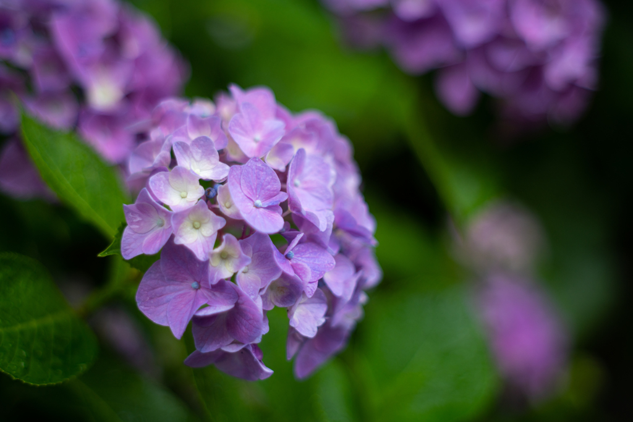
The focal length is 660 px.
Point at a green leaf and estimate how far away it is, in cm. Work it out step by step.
Position in the image: (76, 175)
Edges: (21, 117), (120, 222)
Apparent span = √((120 − 21)² + (222 − 117)²) = 144 px
Real span ≈ 6.5 cm
Depth = focal length × real span ÷ apparent span = 660 × 6.5 ÷ 144 = 29.8 cm
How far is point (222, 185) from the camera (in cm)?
25.3
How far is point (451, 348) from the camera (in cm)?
38.1
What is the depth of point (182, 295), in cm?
24.6
